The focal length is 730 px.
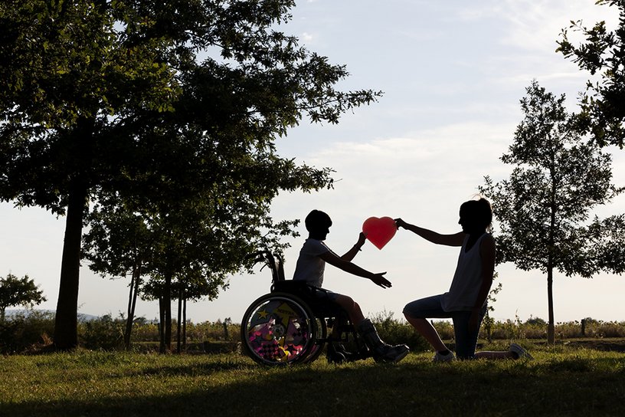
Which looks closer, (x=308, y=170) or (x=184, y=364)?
(x=184, y=364)

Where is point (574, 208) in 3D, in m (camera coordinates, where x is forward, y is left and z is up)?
(26.64, -9.63, -0.01)

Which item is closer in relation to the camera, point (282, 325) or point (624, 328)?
point (282, 325)

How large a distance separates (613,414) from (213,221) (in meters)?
21.7

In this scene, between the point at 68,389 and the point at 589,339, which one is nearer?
the point at 68,389

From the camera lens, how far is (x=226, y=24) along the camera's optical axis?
22188mm

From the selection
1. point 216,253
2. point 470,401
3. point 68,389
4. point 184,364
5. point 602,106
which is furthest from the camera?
point 216,253

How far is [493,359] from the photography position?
9609 mm

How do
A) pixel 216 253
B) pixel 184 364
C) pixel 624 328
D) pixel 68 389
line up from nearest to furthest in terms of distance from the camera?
pixel 68 389 → pixel 184 364 → pixel 216 253 → pixel 624 328

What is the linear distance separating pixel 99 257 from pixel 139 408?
22.0 m

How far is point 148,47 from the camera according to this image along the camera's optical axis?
60.0ft

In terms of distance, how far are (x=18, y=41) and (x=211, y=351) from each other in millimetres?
17525

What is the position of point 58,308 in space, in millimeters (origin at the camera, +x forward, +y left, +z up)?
(20906, 7311, -2878)

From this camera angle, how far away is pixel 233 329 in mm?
39188

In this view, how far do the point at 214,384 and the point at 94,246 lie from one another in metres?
21.3

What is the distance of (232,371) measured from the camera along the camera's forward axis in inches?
377

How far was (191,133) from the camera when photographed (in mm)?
20375

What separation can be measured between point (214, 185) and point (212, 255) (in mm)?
6486

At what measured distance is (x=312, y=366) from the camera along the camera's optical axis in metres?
9.40

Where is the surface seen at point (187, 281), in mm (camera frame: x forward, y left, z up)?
(28641, 4940, -2885)

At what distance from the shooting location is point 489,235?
30.8ft

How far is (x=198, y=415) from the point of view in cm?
695

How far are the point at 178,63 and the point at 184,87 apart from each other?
1.48 meters
